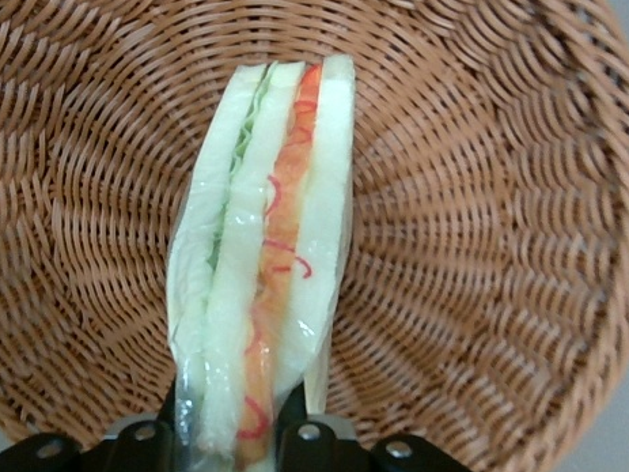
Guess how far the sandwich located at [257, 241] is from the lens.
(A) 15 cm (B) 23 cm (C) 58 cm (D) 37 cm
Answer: A
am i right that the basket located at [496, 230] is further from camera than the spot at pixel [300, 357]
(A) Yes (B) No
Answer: A
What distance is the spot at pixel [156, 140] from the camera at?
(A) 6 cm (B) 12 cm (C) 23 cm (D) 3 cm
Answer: C
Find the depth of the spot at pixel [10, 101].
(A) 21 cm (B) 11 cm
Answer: A
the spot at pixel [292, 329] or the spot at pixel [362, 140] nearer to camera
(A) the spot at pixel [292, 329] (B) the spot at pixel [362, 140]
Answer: A
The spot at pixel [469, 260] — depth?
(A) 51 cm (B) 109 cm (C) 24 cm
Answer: C
